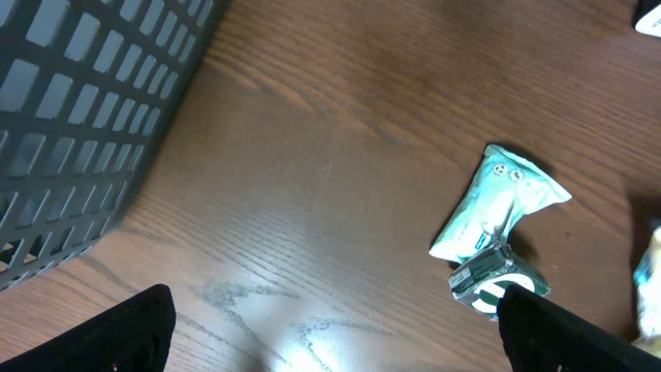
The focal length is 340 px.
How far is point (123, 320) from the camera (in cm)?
7.7
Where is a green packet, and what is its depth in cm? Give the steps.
Position in the image: (497, 269)
Edge pixels: (469, 305), (527, 262)
Span in pixels = √((527 − 469)² + (305 − 262)²) = 72 px
True span ≈ 6.4 cm
Depth = focal length × true span ÷ span in pixels = 340 × 6.4 ÷ 72 = 30.2 cm
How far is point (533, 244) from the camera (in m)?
0.340
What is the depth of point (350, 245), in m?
0.343
